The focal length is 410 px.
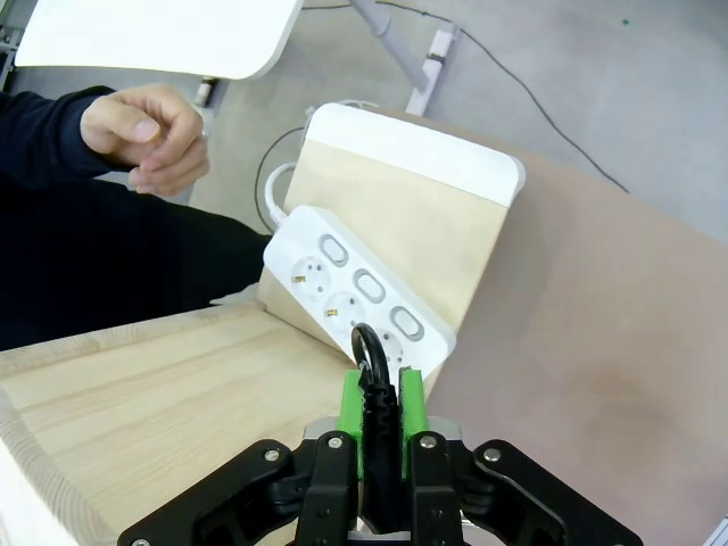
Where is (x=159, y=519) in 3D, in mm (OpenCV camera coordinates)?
(-45, 52, 73)

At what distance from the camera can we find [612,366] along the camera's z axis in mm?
338

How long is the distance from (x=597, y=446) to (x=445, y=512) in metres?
0.365

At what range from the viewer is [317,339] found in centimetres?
38.4

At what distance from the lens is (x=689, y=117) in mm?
937

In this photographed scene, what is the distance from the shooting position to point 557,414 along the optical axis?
0.361 m

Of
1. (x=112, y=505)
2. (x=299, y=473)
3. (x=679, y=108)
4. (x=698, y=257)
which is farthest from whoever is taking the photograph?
(x=679, y=108)

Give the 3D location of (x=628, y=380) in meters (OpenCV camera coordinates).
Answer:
(0.254, 0.093, 0.332)

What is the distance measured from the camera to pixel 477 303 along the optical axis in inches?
15.13

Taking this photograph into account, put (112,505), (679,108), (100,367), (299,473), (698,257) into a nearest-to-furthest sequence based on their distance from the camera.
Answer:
(299,473)
(112,505)
(100,367)
(698,257)
(679,108)

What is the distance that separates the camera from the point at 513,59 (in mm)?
1151

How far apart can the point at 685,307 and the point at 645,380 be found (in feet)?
0.264

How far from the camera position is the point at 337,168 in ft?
1.223

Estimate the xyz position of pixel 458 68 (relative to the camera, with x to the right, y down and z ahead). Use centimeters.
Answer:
(31.4, -71.8, 122.4)

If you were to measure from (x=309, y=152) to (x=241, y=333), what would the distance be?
182mm

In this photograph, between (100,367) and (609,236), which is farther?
(609,236)

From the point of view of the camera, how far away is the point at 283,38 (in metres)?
0.464

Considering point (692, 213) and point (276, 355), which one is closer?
point (276, 355)

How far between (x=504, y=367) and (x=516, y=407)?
0.044 m

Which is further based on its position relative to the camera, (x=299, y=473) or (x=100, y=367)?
(x=100, y=367)

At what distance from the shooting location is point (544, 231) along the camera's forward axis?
1.168 ft

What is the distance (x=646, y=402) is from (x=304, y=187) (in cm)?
39.9

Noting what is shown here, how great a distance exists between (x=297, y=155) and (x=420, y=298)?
4.406 feet
